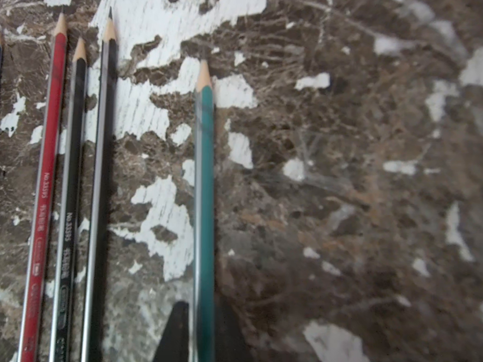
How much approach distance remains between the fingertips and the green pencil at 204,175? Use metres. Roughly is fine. About 0.03 m
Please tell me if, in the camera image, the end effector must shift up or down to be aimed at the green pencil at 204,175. Up
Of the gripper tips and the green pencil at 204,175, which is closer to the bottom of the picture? The gripper tips
